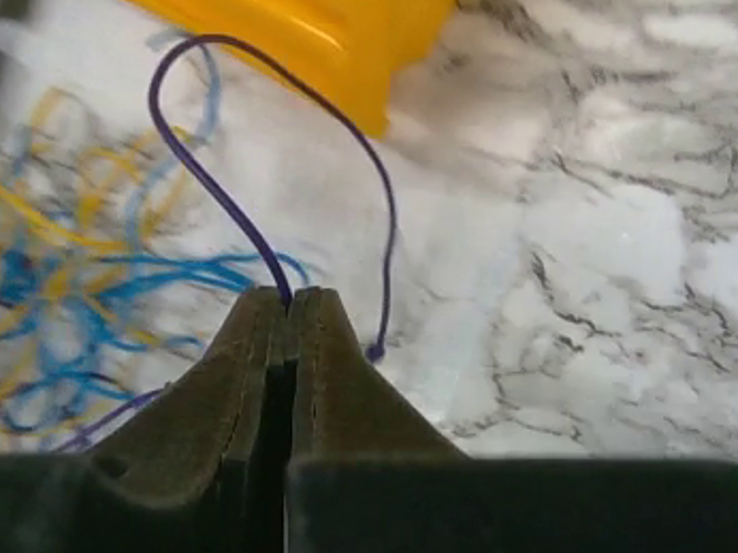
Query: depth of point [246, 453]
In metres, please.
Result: 0.078 m
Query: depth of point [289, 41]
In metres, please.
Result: 0.215 m
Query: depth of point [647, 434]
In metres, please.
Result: 0.226 m
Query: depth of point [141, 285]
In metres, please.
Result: 0.280 m
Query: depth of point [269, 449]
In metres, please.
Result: 0.082 m
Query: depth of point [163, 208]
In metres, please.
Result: 0.276 m
